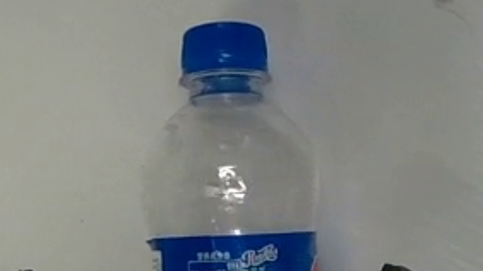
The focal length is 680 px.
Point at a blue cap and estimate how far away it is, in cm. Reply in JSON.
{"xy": [221, 45], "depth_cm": 22.5}
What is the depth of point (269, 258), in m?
0.21
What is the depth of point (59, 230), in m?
0.30
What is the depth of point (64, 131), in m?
0.30
